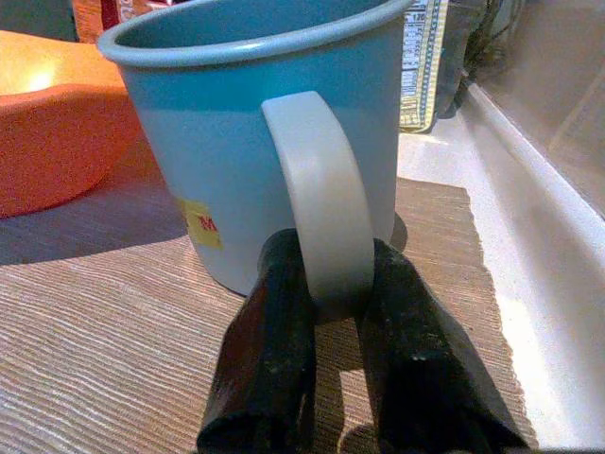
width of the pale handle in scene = 1.3 cm
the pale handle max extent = 4.4 cm
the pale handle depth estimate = 6.5 cm
